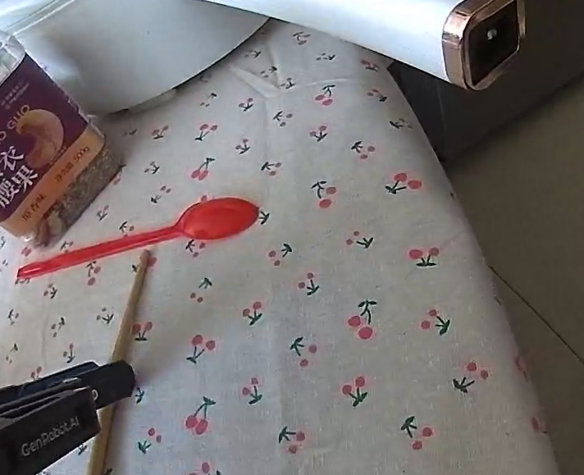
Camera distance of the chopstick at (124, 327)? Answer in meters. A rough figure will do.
0.26
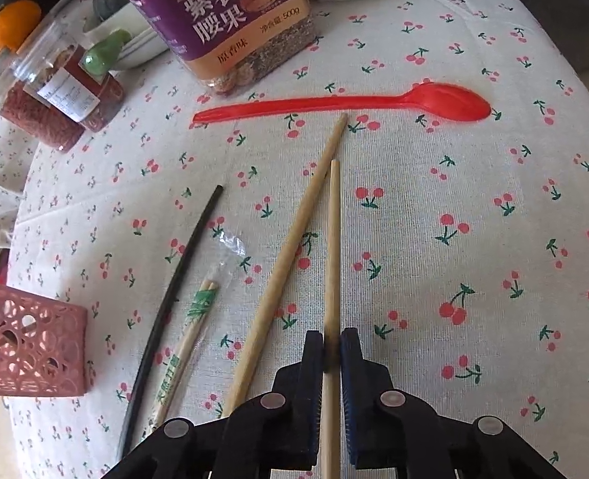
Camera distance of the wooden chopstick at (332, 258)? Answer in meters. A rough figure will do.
0.14
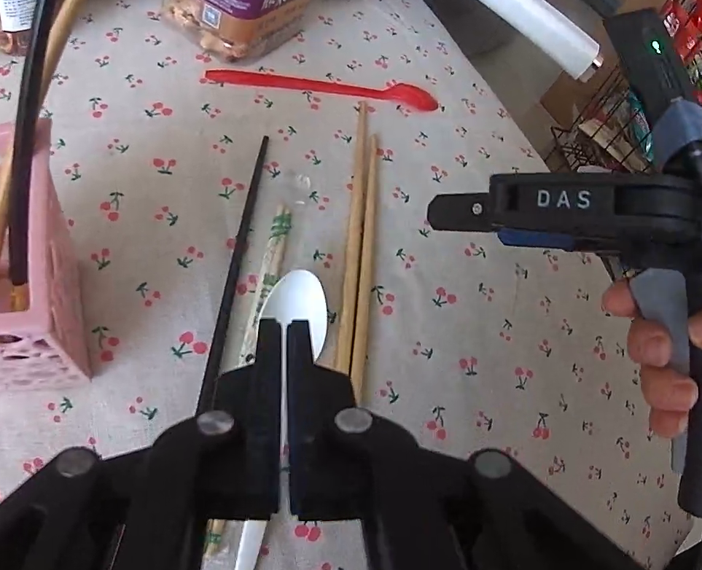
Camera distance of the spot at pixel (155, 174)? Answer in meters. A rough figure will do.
0.23
